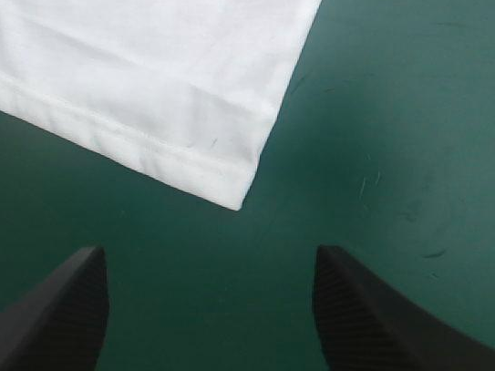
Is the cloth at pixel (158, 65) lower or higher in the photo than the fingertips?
higher

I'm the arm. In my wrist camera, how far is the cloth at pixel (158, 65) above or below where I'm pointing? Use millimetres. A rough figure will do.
up 37

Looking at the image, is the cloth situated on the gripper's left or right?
left

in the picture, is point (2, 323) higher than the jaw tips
no

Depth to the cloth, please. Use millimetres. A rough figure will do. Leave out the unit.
233

